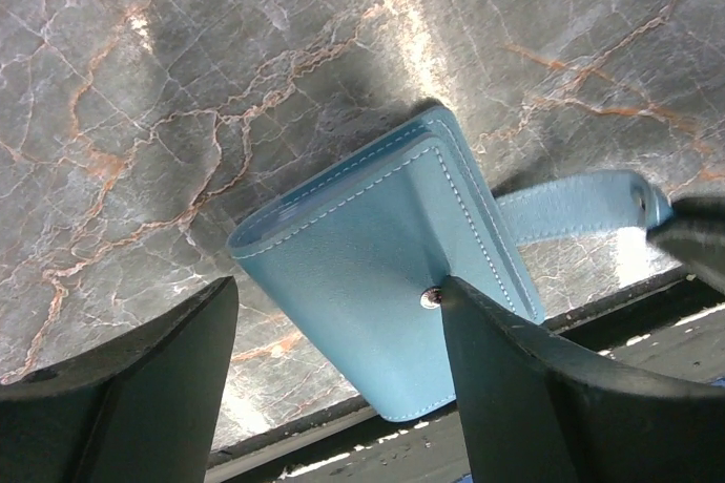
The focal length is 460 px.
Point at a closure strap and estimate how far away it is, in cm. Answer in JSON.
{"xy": [564, 204], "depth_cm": 15.1}
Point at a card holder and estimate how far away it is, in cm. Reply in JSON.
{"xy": [366, 284], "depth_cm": 14.1}
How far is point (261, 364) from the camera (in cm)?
18.3
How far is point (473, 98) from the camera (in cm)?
13.7
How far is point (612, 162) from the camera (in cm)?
15.7
